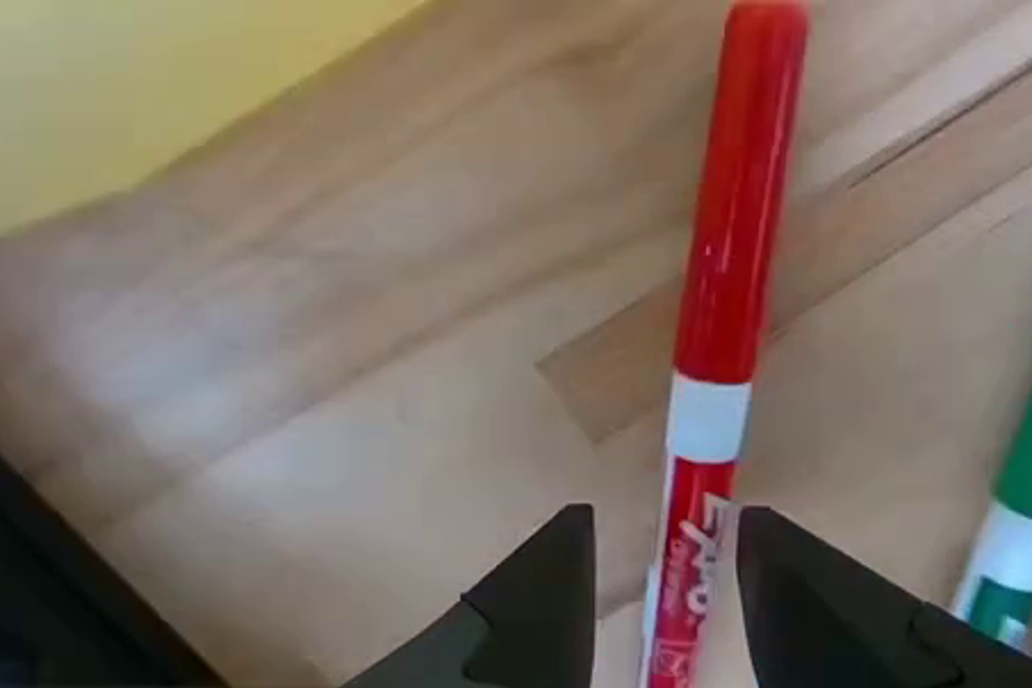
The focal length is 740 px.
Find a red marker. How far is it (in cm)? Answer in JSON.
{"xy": [766, 37], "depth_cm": 8.6}
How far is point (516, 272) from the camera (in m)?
0.109
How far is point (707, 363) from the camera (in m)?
0.100
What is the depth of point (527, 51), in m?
0.096
